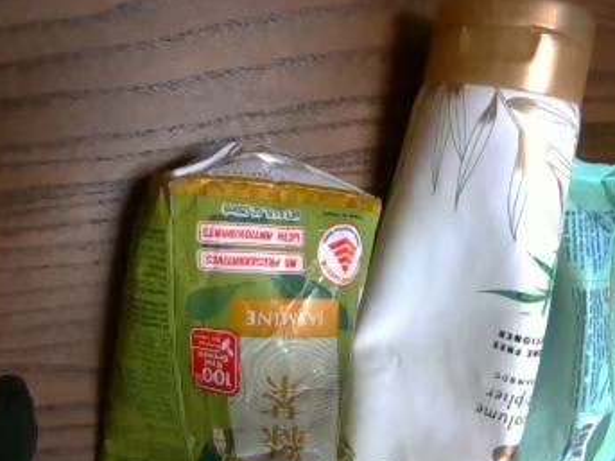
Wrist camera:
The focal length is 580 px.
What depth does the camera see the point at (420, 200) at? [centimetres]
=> 16.5 cm or so.
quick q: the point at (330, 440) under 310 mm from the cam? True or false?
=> true
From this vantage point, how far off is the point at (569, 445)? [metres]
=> Depth: 0.189 m.
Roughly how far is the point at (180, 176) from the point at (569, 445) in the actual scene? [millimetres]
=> Roughly 152 mm.
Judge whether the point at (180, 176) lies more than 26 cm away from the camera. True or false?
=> false
